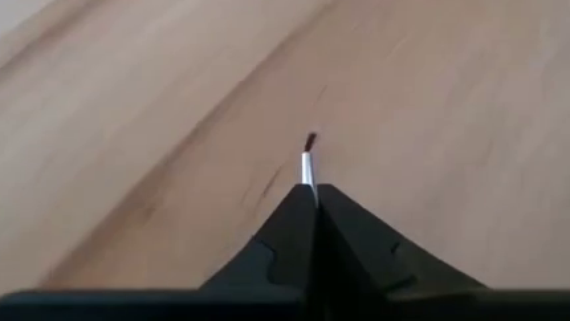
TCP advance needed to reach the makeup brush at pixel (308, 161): 0.8 inches
